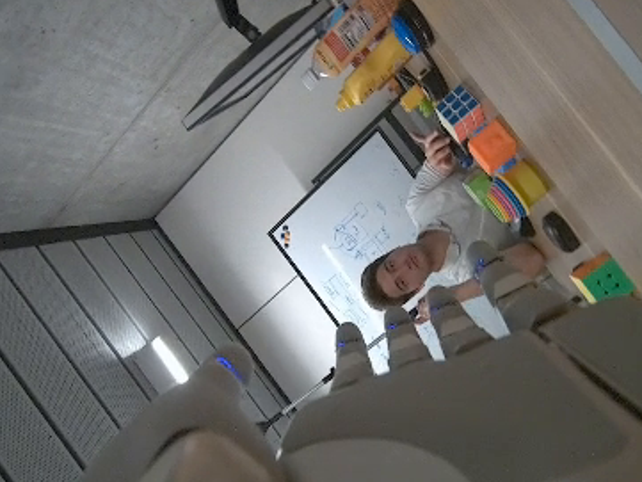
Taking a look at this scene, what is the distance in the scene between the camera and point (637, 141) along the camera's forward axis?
0.270 meters

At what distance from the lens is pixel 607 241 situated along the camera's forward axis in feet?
1.488

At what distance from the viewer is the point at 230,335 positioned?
2485 mm

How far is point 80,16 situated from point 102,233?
125.9cm

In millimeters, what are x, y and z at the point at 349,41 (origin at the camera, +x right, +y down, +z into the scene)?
(52, -326, 725)

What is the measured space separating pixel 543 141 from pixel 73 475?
1.607 m

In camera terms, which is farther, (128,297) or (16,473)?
(128,297)

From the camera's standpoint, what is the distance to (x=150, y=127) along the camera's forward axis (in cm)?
187.0

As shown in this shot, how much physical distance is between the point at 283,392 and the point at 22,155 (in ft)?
5.891

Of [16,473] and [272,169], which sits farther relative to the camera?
[272,169]

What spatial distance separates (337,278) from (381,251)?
0.911 feet

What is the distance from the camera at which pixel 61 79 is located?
131.0 cm

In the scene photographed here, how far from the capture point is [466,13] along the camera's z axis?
0.385m

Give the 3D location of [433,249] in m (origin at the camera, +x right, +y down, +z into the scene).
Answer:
(0.400, 0.032, 1.396)

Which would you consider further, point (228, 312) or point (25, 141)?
point (228, 312)

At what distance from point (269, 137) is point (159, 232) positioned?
941 mm

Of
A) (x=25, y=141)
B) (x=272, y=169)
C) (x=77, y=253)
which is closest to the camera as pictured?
(x=25, y=141)

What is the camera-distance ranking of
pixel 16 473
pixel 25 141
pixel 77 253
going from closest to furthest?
pixel 16 473, pixel 25 141, pixel 77 253

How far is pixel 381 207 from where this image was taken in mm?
2009

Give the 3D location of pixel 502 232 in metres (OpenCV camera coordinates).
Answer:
(0.594, -0.024, 1.282)

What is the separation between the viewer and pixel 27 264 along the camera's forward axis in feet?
5.583

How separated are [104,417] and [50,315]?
0.455 metres

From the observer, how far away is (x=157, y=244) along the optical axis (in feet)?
8.259
